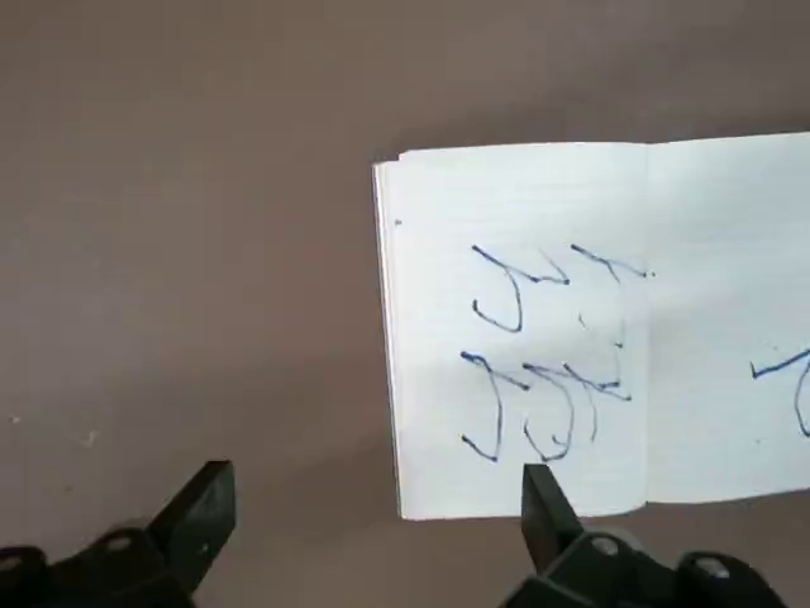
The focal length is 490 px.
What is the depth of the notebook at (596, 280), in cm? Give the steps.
Actual size ≈ 21.4 cm
Endpoints: (591, 143), (606, 514)
Size in pixels = sqrt((606 - 591)^2 + (514 - 143)^2) = 371 px
Depth = focal length * actual size / size in pixels = 490 * 21.4 / 371 = 28.3 cm
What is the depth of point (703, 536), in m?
0.296
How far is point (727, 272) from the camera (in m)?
0.274
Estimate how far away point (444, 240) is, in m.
0.273
